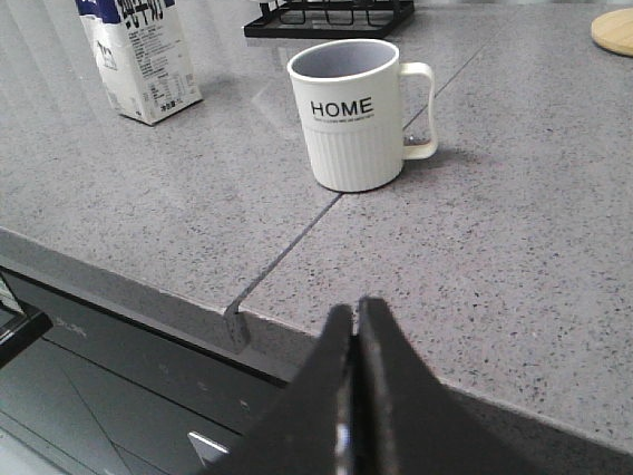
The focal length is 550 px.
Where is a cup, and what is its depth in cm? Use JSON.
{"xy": [346, 79], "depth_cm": 36.5}
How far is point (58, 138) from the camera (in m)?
0.599
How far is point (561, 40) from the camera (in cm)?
62.6
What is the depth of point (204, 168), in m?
0.497
